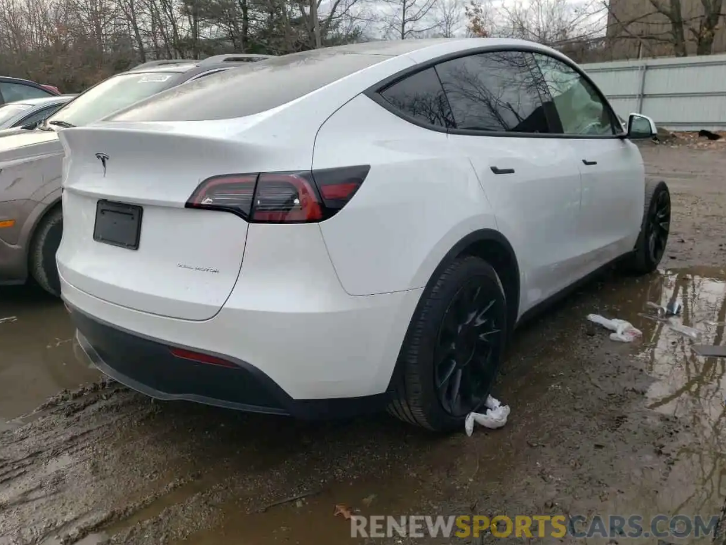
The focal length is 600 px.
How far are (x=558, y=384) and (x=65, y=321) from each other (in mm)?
3245

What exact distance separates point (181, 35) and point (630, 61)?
21.5m

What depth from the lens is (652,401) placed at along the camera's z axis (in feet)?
9.81

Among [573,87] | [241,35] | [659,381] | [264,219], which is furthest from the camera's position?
[241,35]

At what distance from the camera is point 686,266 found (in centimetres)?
524

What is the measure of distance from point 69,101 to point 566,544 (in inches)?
237

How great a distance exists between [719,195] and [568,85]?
19.8 ft

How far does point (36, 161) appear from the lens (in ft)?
13.8

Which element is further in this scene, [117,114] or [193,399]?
[117,114]

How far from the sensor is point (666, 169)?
38.6 feet

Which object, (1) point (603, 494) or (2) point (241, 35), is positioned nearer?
(1) point (603, 494)

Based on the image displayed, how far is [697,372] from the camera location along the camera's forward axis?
10.8 ft

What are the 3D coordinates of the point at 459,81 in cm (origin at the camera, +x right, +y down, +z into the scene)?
(45, -90, 284)

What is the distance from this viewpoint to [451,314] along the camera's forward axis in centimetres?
249

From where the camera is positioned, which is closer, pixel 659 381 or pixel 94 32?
pixel 659 381

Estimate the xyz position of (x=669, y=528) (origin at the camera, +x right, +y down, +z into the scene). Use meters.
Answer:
(1.09, 0.91, 2.13)

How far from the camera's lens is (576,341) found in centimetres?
372

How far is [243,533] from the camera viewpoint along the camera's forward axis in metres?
2.15

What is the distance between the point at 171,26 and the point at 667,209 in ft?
100

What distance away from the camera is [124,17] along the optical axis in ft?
101

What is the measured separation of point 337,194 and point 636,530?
1584 mm

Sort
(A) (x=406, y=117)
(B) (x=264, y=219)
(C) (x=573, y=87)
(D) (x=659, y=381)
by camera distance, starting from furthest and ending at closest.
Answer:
(C) (x=573, y=87) → (D) (x=659, y=381) → (A) (x=406, y=117) → (B) (x=264, y=219)

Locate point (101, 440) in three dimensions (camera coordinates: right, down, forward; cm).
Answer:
(-120, 77, 275)
